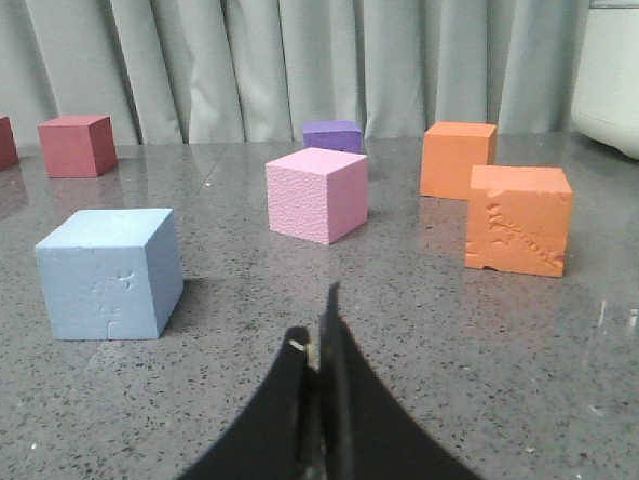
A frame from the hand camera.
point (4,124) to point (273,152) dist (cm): 33.4
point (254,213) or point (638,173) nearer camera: point (254,213)
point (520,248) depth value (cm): 36.1
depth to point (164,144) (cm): 75.9
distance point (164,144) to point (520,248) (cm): 55.4
